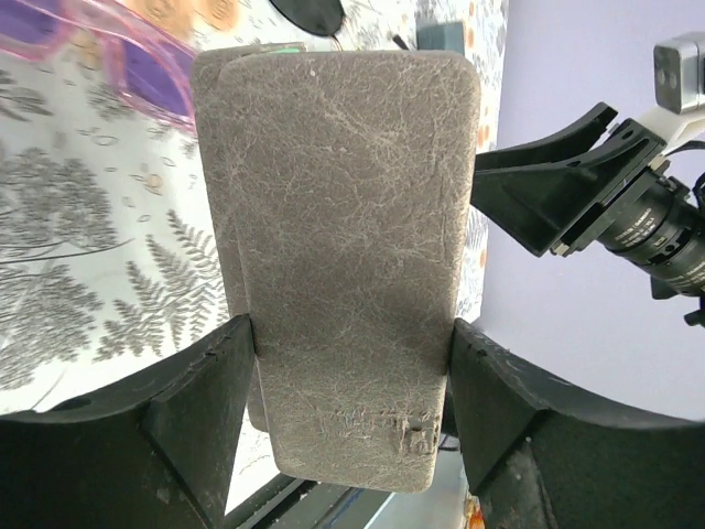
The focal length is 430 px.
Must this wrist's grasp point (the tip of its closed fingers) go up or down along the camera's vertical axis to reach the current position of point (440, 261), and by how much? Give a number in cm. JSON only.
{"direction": "up", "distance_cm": 2.1}

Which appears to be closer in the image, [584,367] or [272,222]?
[272,222]

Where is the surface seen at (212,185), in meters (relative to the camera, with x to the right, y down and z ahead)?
(-0.042, -0.024, 0.126)

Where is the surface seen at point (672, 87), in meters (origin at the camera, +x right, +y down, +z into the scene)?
(0.206, -0.117, 0.275)

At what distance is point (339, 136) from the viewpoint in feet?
0.351

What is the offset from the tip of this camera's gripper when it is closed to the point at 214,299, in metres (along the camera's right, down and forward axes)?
(-0.090, 0.001, 0.133)

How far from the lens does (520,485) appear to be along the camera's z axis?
7.9 cm

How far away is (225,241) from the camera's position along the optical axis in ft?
0.442

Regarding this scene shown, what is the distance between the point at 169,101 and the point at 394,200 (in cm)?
18.3

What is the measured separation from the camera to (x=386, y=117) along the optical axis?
10.4 centimetres

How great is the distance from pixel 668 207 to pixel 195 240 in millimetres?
317

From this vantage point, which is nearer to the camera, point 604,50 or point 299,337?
point 299,337

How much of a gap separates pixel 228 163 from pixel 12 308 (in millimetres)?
143

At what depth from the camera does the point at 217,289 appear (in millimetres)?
284

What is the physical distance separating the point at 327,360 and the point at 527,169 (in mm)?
220

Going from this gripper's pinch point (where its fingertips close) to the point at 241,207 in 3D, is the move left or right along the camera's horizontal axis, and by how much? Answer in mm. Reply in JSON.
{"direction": "left", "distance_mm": 30}

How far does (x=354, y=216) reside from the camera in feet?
0.384

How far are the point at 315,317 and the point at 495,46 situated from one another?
2.561 feet

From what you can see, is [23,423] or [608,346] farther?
[608,346]

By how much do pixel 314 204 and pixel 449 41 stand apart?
17.95 inches

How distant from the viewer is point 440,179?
0.358ft

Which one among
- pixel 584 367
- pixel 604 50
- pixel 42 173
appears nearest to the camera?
pixel 42 173

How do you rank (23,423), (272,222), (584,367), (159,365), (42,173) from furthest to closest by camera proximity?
(584,367)
(42,173)
(272,222)
(159,365)
(23,423)

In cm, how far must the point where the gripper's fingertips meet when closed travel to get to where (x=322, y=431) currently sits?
4.2

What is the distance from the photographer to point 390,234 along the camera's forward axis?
118 millimetres

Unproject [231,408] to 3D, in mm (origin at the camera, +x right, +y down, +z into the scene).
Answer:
(-33, 38, 116)

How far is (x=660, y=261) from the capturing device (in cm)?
30.9
